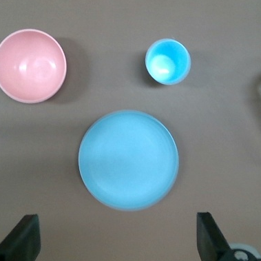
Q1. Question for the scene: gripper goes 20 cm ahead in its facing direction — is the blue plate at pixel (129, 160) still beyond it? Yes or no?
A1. yes

